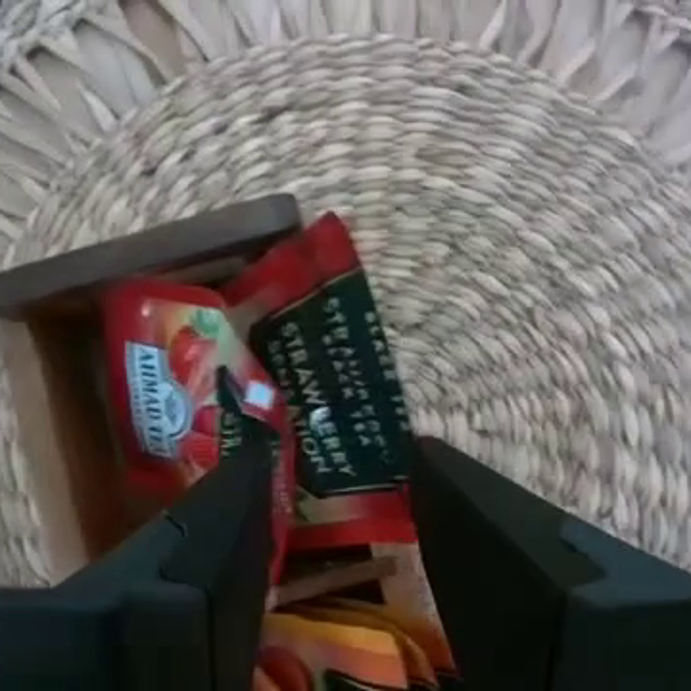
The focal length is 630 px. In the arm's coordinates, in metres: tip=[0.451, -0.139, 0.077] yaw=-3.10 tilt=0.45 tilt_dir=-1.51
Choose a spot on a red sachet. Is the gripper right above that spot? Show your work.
Red sachet: pixel (309, 365)
Spot straight below the gripper: (335, 448)
Gap right in the image ≈ -0.004 m
Gap up in the image ≈ 0.016 m
Image right, in the arm's axes = (cos(yaw), sin(yaw)) = (cos(-3.10), sin(-3.10)) = (-0.999, -0.042)
Image up, in the arm's axes = (-sin(yaw), cos(yaw)) = (0.042, -0.999)
Move = gap right * image right + gap up * image up = -0.004 * (-0.999, -0.042) + 0.016 * (0.042, -0.999) = (0.005, -0.016) m
Goal = tip + move = (0.451, -0.139) + (0.005, -0.016) = (0.456, -0.155) m
Distance to move = sqrt(0.005^2 + (-0.016)^2) = 0.017 m
Lined up (within 0.02 m)? 0.017 < 0.02, so yes
